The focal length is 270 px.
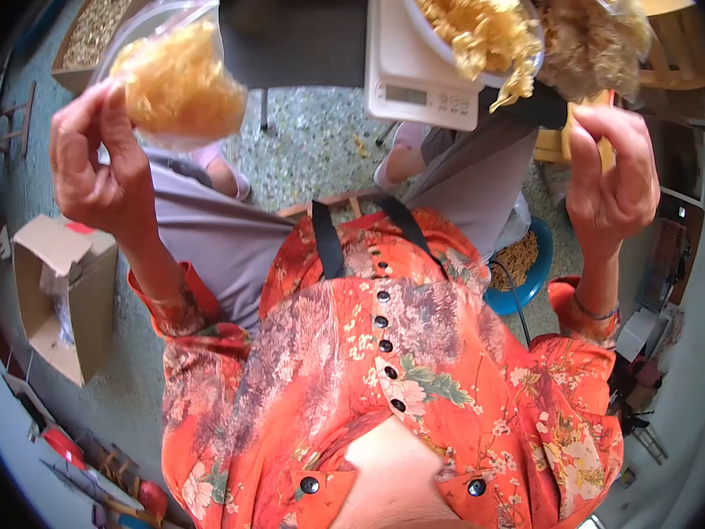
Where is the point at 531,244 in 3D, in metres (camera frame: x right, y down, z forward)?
(0.778, -0.085, 0.994)

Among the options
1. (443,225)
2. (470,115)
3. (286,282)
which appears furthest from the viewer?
(443,225)

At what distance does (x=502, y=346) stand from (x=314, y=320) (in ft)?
0.635

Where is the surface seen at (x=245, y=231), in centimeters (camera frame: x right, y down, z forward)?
(-14.0, -4.2, 33.1)

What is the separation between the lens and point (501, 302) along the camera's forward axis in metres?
1.229

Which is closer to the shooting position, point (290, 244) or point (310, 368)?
point (310, 368)

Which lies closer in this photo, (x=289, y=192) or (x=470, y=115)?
(x=470, y=115)

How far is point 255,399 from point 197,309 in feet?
0.449

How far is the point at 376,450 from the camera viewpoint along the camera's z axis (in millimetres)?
144

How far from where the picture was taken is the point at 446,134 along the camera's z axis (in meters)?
0.484

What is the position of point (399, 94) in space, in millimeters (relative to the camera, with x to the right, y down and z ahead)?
(46, -174, 235)

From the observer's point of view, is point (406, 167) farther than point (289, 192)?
No

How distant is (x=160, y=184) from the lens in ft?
0.889

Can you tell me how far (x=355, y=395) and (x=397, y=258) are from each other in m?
0.197

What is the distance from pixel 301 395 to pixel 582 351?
0.314 metres

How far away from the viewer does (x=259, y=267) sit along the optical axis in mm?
340

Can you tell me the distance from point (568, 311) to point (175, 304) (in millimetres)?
442

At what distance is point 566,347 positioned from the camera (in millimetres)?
230

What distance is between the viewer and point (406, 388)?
7.39 inches

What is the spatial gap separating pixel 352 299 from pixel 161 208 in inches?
10.17

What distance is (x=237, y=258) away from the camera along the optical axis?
0.324 m

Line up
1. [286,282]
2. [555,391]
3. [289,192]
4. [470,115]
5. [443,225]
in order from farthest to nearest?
[289,192] > [443,225] > [286,282] > [470,115] > [555,391]

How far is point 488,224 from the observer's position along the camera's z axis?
409 millimetres
